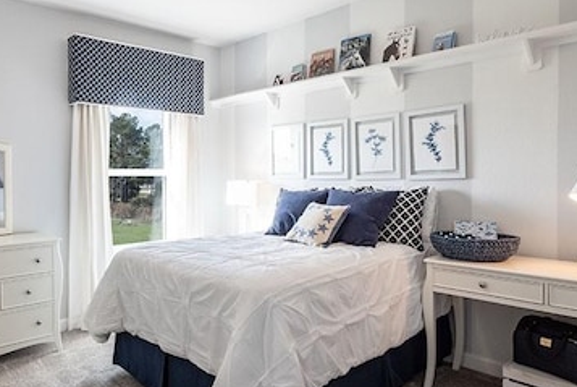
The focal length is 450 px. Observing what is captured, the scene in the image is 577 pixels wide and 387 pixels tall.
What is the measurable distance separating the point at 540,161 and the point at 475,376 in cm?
139

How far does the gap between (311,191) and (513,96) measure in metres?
1.44

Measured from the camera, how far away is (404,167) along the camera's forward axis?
11.8ft

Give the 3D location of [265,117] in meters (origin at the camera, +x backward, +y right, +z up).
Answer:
(-4.45, -0.25, 0.75)

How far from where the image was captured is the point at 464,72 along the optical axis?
3323mm

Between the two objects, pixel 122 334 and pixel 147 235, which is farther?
pixel 147 235

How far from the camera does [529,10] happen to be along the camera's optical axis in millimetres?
3089

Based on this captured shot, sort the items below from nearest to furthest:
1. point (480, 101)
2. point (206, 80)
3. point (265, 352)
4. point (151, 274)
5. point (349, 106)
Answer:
point (265, 352) < point (151, 274) < point (480, 101) < point (349, 106) < point (206, 80)

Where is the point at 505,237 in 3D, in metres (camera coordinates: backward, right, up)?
(-2.92, 1.20, -0.25)

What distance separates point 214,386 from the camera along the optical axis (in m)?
1.92

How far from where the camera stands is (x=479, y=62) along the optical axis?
3258 millimetres

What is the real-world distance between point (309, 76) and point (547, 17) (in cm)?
168

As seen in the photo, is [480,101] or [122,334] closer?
[122,334]

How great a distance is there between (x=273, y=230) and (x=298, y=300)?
57.9 inches

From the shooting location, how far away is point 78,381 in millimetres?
2605

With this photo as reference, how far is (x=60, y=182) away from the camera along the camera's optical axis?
345 centimetres

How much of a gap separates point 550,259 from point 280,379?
1942 mm

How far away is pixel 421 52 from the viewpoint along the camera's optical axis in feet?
11.5

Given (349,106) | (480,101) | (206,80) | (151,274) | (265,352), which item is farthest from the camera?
(206,80)

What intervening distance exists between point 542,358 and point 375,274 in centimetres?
91

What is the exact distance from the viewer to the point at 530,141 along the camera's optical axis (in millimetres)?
3092

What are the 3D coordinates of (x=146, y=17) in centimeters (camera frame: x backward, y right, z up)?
(-371, -124, 153)
